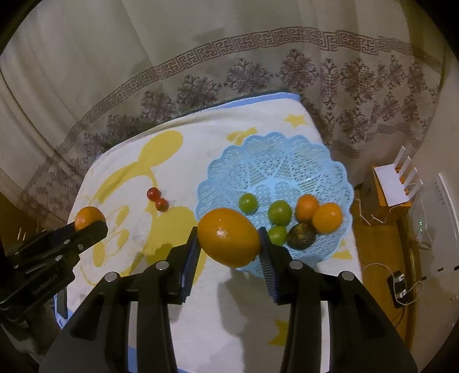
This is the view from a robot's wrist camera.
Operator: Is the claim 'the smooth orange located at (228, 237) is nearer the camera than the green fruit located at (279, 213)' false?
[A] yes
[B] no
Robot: B
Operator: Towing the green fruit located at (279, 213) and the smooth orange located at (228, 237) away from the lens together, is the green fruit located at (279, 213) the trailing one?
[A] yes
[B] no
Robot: B
